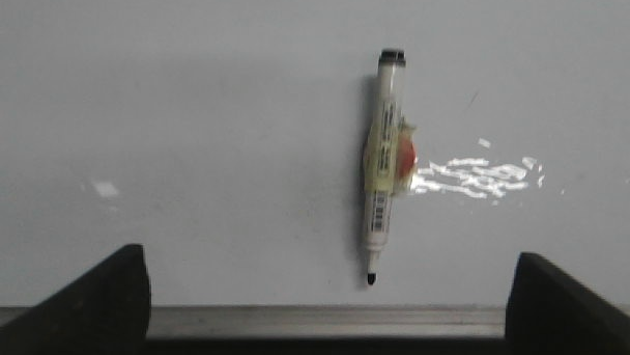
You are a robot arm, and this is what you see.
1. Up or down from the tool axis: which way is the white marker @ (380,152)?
Down
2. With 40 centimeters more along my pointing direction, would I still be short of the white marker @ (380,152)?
No
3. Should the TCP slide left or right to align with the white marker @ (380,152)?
Right
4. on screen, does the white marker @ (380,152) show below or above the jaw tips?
Above
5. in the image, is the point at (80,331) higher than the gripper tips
No
